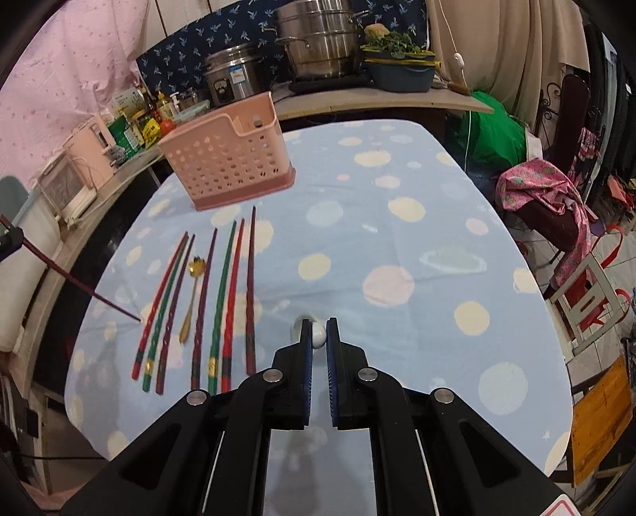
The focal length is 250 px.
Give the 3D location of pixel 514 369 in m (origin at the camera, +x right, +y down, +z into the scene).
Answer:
(0.165, 0.087, 0.146)

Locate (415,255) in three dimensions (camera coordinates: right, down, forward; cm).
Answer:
(9.9, -1.2, 23.9)

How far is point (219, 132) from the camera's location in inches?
10.98

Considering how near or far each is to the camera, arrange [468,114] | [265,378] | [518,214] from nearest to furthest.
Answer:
1. [265,378]
2. [468,114]
3. [518,214]

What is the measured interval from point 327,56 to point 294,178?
1.863 ft

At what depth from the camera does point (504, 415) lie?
4.98 inches

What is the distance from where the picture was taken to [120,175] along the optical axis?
0.55 m

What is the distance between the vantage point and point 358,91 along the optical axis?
0.63m

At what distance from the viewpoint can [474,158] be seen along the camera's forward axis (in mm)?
703

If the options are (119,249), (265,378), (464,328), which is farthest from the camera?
(119,249)

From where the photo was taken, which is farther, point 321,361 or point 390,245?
point 390,245

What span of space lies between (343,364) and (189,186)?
39.1 centimetres

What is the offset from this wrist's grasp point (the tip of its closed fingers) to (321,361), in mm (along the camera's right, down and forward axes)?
(0, 42, 64)

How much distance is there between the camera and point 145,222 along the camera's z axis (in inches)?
16.66

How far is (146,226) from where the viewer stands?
41.0 centimetres

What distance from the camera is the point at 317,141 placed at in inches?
18.11

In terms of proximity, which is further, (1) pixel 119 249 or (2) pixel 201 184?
(1) pixel 119 249

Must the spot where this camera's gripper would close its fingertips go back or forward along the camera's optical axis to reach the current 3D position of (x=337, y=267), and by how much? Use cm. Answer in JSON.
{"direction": "forward", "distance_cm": 12.0}

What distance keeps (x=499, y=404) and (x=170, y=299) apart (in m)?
0.37

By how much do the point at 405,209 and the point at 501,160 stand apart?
71.0 cm

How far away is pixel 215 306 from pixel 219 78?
0.89 meters

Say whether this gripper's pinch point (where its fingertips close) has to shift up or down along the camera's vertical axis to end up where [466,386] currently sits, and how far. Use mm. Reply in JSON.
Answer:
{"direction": "down", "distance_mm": 58}

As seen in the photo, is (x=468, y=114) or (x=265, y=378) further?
(x=468, y=114)

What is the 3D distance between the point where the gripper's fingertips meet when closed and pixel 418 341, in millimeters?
102

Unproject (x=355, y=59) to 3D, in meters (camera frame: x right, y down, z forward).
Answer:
(0.124, -0.707, 0.612)

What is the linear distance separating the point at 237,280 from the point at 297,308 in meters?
0.08

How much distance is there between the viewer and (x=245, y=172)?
1.103ft
